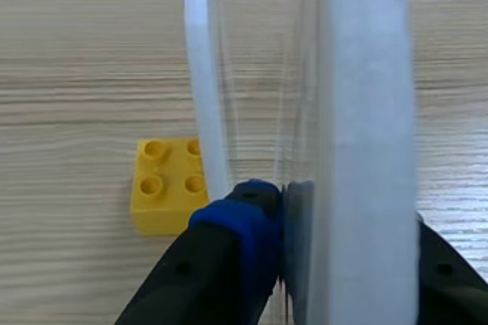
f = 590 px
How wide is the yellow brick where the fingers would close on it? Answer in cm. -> About 2.7 cm
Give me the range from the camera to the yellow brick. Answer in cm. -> About 21.6 cm
